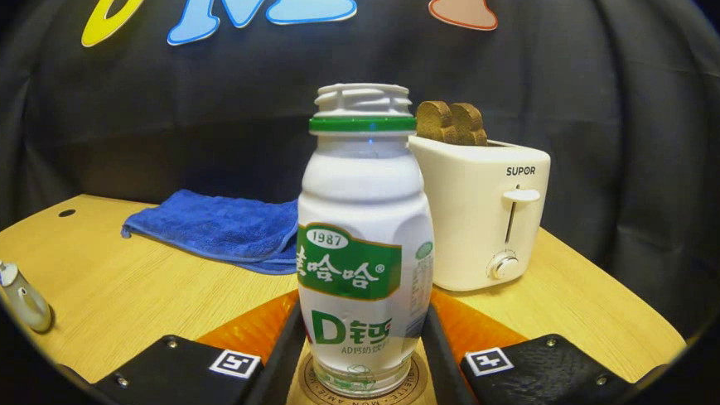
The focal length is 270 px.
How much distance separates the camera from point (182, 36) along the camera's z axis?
0.31 metres

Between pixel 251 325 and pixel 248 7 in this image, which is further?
pixel 248 7

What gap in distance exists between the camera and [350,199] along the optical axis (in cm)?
8.3

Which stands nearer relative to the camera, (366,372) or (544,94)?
(366,372)

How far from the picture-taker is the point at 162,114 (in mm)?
370

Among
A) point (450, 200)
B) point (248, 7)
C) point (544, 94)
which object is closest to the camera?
point (450, 200)

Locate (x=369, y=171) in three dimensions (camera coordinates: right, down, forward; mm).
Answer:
(3, -11, 83)

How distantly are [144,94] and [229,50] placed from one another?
0.22m

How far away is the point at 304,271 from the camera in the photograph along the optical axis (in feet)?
0.32

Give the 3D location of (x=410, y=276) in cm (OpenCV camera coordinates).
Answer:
(1.9, 3.1, 9.4)

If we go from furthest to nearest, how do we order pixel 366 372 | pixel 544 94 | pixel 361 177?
1. pixel 544 94
2. pixel 366 372
3. pixel 361 177

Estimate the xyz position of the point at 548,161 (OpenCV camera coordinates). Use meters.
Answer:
(0.176, -0.039, 0.200)

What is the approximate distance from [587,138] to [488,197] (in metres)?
0.39

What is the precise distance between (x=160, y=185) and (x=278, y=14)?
43.6cm

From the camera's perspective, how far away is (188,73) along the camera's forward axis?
342 mm

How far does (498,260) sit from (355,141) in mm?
215

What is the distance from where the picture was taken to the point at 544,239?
34.8 centimetres

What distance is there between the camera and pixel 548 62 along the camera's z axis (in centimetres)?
35.4

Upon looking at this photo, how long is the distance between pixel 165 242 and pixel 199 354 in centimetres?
35.5

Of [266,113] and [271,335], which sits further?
[266,113]

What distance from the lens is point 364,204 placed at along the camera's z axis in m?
0.08

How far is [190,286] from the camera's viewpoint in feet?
0.80

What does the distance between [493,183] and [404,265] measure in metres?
0.15
